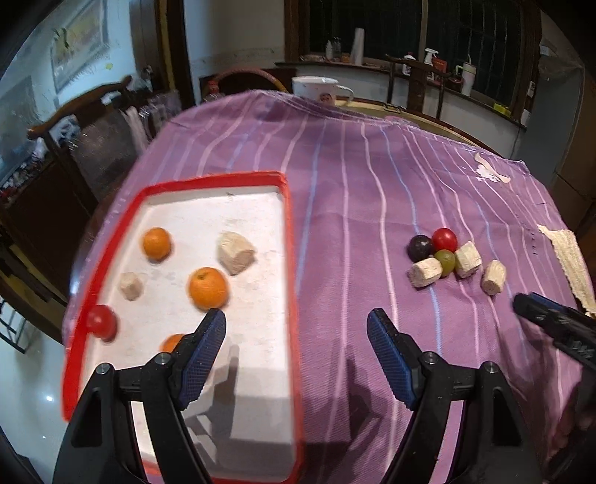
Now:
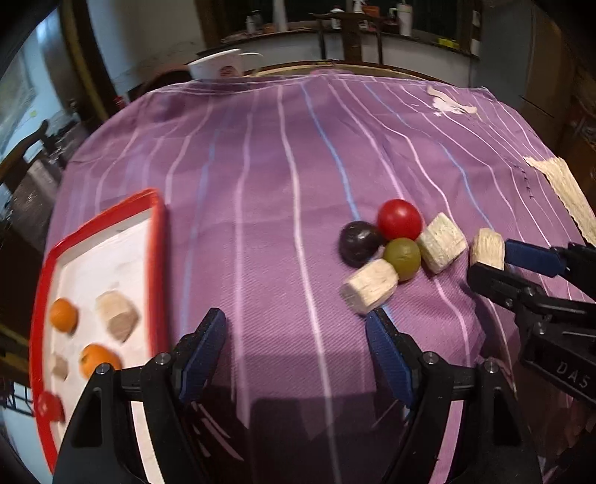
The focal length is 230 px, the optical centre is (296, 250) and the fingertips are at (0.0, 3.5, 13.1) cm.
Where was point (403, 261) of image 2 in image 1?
[446, 261]
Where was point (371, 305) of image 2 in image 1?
[427, 280]
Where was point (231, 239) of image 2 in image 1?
[340, 226]
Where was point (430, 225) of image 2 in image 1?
[462, 247]
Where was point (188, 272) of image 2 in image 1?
[304, 240]
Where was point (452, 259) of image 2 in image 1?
[472, 268]
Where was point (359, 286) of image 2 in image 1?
[422, 267]
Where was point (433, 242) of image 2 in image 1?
[463, 256]
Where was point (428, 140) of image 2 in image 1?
[468, 197]
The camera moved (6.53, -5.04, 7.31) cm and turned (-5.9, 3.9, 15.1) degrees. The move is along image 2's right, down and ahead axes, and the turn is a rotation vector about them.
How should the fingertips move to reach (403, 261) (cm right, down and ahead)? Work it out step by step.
In image 1: (446, 261)
Lens distortion: too large to triangulate
Depth by eye ≈ 12.2 cm
Right of the camera ≈ 6.1 cm
Down from the camera ≈ 0.6 cm
Offset = (right, down, depth) - fingertips = (6.1, 0.6, 12.2) - (0.0, 3.5, 13.1) = (6.1, -2.9, -0.9) cm
If I closed now, would that point be between the fingertips? no
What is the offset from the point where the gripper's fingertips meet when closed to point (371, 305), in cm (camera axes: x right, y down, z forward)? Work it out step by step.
In image 1: (427, 280)
Lens distortion: large, but it has little effect on this depth
Corrected for the turn = (427, 280) rotated by (5.9, -3.9, -15.1) degrees = (407, 224)
Disparity in y = 224 - 305 = -81 px
Pixels from centre = 224 - 250 = -26 px
Depth = (focal length × move down - pixels from centre × move ahead) / disparity = (230 × (-5.04) - (-26) × 7.31) / (-81) = (-1159.2 - (-190.06)) / (-81) = -969.14 / (-81) = 12.0 cm
Right of the camera ≈ 4.1 cm
Down from the camera ≈ 3.0 cm
Offset = (right, down, depth) - fingertips = (4.1, 3.0, 12.0) - (0.0, 3.5, 13.1) = (4.1, -0.5, -1.1) cm
If I closed now, would that point be between the fingertips? maybe
